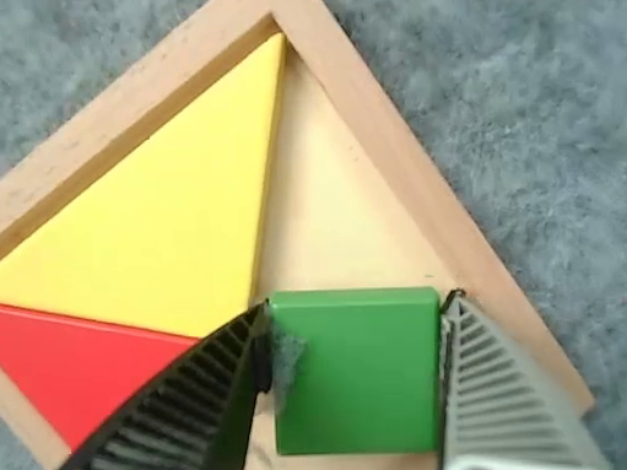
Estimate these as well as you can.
### Estimate the real-world distance between the spot at 511,254 and the spot at 333,6. In m, please.
Roughly 0.069 m in a straight line.

### nearer the camera? the spot at 333,6 or the spot at 194,428
Going with the spot at 194,428.

### The spot at 469,264 and the spot at 167,1: distance? In m, please.
About 0.088 m.

### Is the spot at 469,264 at less than 0.2 m from the camera?
yes

